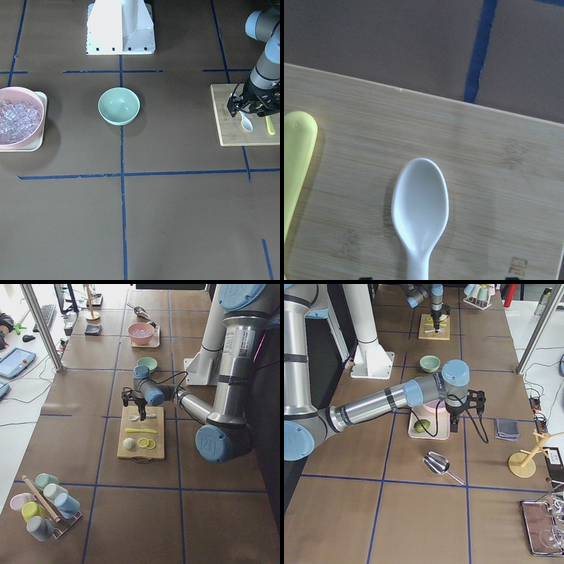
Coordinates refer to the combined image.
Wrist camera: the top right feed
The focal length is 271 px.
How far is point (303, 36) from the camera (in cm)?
17.9
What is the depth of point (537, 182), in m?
0.169
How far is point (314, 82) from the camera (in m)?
0.172
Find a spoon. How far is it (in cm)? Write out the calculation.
Location: (419, 204)
Endpoints: (392, 218), (448, 218)
Size in the image = 448 - 392 = 56 px
Actual size ≈ 3.3 cm
Depth = focal length * actual size / size in the image = 271 * 3.3 / 56 = 16.0 cm
